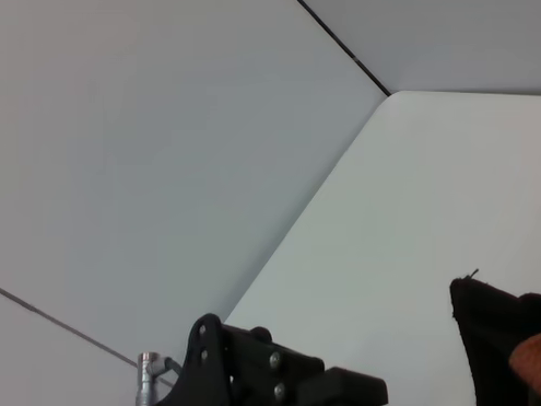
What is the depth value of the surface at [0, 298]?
roughly 60.1 centimetres

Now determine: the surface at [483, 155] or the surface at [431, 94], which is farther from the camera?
the surface at [431, 94]

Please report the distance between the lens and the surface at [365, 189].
roughly 69.2 centimetres

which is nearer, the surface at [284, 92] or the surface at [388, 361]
the surface at [388, 361]

